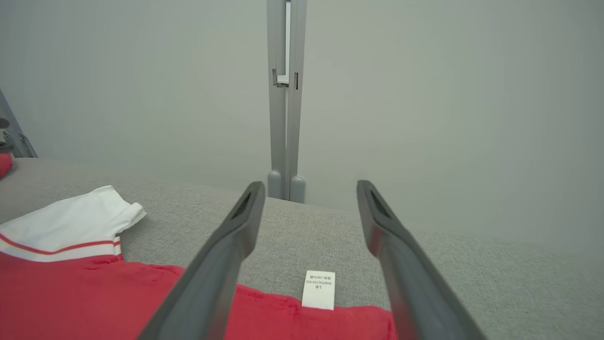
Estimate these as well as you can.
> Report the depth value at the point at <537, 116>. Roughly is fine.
43 cm
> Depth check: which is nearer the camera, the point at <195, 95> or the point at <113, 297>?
the point at <113, 297>
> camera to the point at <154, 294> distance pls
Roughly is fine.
20 cm
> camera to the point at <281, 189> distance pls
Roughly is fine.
68 cm
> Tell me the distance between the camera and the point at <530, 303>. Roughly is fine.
22 cm
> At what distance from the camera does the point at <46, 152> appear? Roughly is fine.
83 cm
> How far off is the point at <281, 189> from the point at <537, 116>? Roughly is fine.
59 cm
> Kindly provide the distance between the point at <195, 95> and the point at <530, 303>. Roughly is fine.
70 cm
